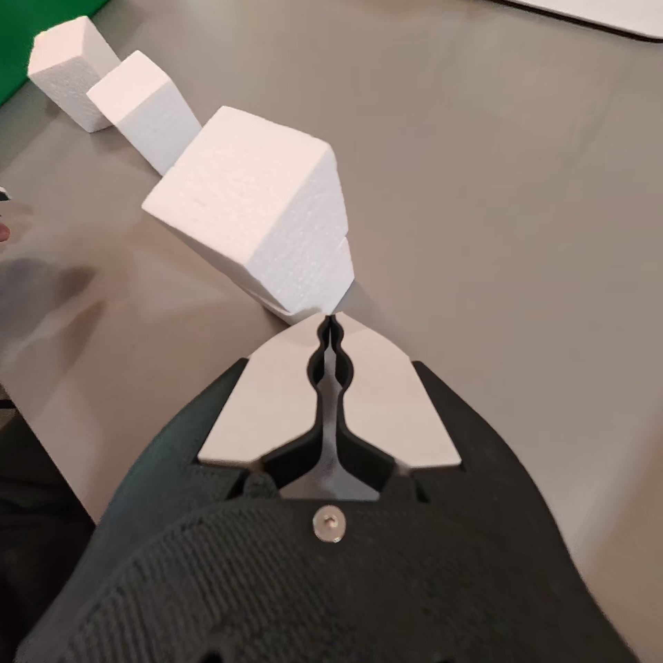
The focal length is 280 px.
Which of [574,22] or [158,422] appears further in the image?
[574,22]

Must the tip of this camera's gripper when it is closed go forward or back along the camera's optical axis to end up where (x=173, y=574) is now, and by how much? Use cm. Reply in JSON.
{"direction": "back", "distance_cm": 10.2}

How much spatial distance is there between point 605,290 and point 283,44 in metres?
0.32

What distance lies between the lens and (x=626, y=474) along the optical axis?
131 mm

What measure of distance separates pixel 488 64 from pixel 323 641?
12.41 inches

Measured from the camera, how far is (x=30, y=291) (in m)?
0.23

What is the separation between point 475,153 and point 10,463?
1.629 ft

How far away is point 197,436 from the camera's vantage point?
69 millimetres

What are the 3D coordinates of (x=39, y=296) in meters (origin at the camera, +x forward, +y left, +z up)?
(0.222, 0.233, 0.028)

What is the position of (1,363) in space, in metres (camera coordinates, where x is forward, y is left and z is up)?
(0.211, 0.251, -0.024)

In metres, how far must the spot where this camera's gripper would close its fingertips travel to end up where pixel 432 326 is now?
0.06

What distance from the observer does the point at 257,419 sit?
7.5 cm

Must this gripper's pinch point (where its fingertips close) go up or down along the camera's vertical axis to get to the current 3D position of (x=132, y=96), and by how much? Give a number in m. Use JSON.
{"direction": "up", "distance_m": 0.151}

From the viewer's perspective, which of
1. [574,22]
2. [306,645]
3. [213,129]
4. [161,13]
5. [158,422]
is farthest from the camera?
[161,13]

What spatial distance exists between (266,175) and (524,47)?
254mm

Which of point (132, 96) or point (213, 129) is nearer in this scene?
point (213, 129)

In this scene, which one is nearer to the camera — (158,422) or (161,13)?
(158,422)

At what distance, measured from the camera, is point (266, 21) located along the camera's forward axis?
26.1 centimetres

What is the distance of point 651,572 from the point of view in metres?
0.12

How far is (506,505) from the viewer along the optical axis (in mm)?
58

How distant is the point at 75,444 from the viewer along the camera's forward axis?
18.4 centimetres

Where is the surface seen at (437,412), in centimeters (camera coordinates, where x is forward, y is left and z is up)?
(7.8, -3.0, -2.3)

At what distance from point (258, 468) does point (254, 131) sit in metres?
0.10

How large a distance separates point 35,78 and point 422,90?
30.1 centimetres

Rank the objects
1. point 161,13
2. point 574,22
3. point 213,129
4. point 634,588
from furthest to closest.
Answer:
point 161,13
point 574,22
point 634,588
point 213,129

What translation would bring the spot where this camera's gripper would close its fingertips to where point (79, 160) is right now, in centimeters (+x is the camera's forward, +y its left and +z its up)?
(10.9, 23.0, 14.9)

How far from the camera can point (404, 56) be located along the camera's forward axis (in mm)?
221
